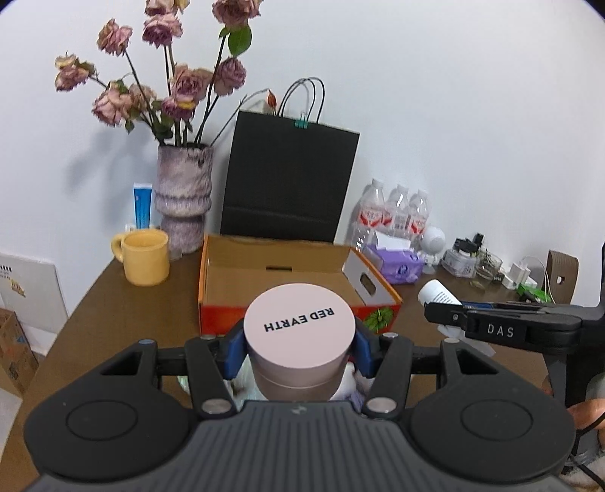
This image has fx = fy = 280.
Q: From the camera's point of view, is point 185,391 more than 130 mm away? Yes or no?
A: yes
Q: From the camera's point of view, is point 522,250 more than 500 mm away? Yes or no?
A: yes
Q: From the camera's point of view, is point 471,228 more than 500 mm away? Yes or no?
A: yes
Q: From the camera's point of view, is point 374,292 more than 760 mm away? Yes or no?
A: no
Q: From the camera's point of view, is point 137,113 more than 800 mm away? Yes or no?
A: no
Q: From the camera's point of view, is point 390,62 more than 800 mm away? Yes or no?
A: no
